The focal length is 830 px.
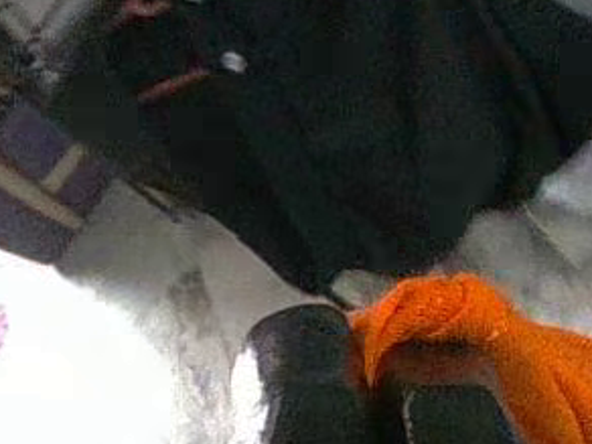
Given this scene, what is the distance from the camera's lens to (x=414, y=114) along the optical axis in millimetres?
673

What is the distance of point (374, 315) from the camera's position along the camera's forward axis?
91 millimetres

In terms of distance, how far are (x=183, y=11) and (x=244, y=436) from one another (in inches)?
24.27

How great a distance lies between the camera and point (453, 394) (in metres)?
0.07

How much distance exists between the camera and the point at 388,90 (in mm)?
663

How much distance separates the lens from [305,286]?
2.656 ft

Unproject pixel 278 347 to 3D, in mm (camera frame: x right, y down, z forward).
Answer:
(-2, 13, 84)

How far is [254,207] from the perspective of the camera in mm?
766

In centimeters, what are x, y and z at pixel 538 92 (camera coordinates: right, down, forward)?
(19.7, -10.4, 67.8)

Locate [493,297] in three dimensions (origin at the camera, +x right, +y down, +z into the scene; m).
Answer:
(0.023, 0.009, 0.094)

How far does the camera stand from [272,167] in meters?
0.71

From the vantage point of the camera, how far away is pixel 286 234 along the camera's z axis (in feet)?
2.54

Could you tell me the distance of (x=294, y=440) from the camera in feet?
0.22
